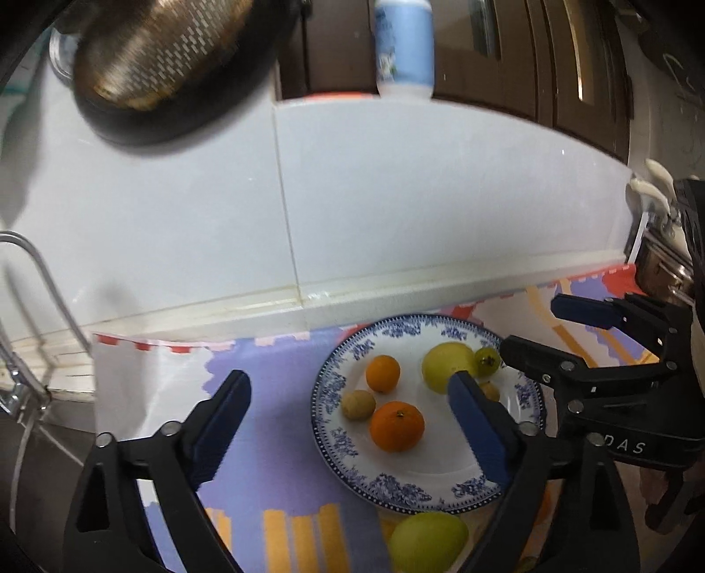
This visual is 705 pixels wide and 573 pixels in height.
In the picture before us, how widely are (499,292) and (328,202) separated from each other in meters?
0.25

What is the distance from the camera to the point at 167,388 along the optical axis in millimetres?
244

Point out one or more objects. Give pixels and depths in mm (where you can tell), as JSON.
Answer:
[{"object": "large yellow-green fruit", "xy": [447, 366], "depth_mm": 212}, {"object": "mat", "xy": [264, 374], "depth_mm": 261}, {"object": "blue-patterned white plate", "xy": [328, 396], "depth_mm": 229}, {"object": "blue bottle", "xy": [403, 48]}, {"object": "strainer", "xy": [167, 66]}]

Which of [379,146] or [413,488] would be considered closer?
[413,488]

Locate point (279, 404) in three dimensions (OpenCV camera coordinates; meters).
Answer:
(-0.065, 0.098, 0.234)

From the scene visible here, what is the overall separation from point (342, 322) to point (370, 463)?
0.16 metres

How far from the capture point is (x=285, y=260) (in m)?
0.27

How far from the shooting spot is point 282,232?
24.9cm

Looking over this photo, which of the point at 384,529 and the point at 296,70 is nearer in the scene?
the point at 384,529

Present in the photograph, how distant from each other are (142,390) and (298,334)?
197 mm

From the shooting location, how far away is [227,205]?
221mm

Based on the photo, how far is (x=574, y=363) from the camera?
91 mm

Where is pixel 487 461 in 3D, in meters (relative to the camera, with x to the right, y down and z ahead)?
(0.045, 0.053, 0.068)

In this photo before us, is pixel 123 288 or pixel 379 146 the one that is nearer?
pixel 379 146

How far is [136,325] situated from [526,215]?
51.8cm

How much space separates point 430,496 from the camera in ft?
0.49

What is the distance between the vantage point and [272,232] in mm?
247

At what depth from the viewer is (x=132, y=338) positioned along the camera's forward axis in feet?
0.75
